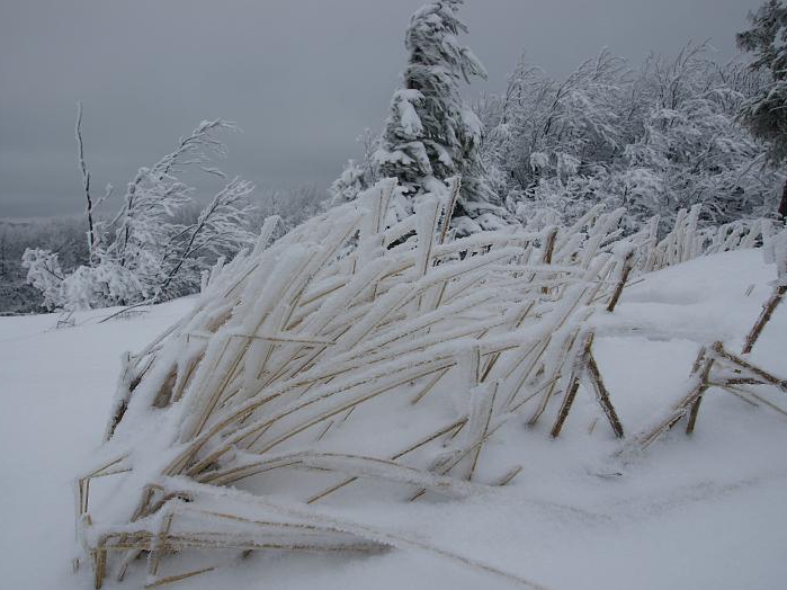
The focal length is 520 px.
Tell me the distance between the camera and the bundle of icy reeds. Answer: 1.22 m
